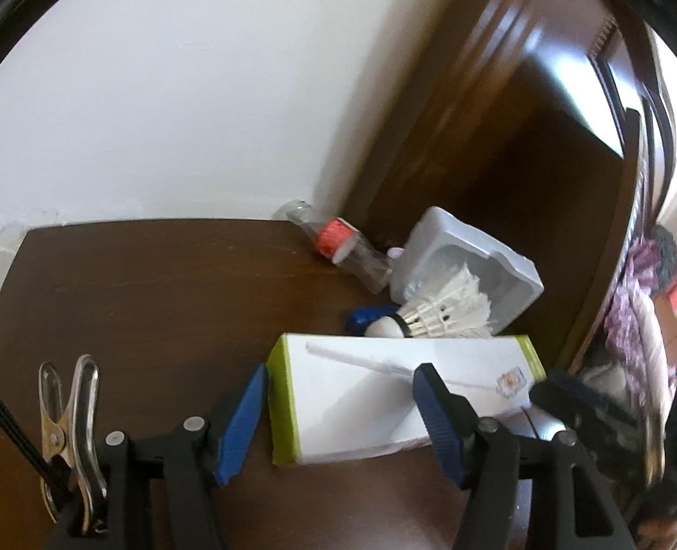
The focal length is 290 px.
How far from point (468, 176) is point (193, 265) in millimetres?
237

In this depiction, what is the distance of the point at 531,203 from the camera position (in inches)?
9.73

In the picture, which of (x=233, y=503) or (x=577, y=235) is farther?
(x=577, y=235)

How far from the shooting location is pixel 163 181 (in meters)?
0.173

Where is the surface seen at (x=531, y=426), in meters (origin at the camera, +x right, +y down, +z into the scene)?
(0.164, 0.125, 0.177)

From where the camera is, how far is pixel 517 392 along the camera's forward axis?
0.145 m

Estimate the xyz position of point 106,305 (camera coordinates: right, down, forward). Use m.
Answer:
(-0.136, 0.016, 0.128)

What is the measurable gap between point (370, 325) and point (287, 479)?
0.102m

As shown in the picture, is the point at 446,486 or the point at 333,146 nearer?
the point at 446,486

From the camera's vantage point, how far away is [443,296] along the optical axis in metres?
0.168

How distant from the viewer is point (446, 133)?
0.181 m

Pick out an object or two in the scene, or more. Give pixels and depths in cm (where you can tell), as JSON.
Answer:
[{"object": "dark wooden headboard", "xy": [514, 160], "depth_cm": 23.7}, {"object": "metal clip", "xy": [70, 422]}, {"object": "red label", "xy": [338, 241], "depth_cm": 20.7}, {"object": "white foam packing tray", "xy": [468, 263], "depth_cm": 18.8}, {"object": "dark wooden table", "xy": [140, 300], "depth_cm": 14.1}, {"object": "white wall", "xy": [187, 113], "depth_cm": 14.5}]

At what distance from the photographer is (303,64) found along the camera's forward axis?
14.8 centimetres

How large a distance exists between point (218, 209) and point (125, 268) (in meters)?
0.087

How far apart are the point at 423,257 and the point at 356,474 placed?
139 millimetres

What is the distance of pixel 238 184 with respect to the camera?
0.201 meters

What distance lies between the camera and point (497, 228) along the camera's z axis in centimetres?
28.8
